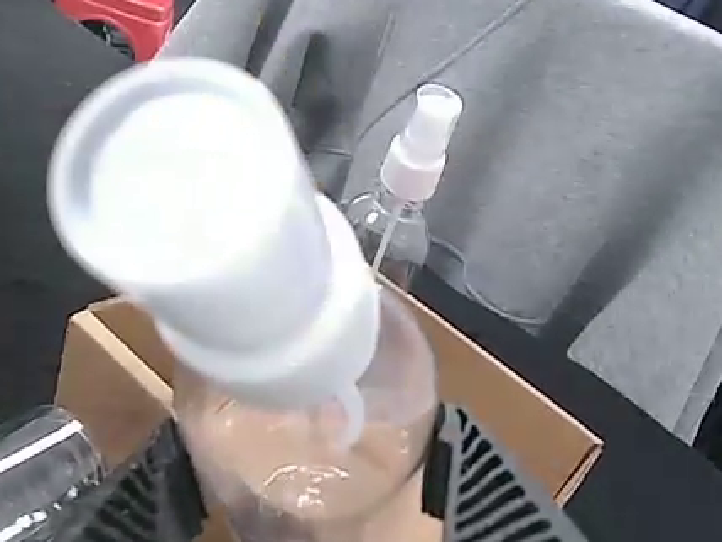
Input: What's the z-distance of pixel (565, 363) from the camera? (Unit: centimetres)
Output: 46.2 cm
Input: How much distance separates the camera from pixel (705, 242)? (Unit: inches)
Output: 21.8 in
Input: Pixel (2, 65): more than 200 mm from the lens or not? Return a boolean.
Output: true
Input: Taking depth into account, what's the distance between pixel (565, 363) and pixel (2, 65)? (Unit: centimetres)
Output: 40.8 cm
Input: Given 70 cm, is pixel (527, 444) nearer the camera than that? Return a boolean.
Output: true
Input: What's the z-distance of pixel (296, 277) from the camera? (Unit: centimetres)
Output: 7.3 cm
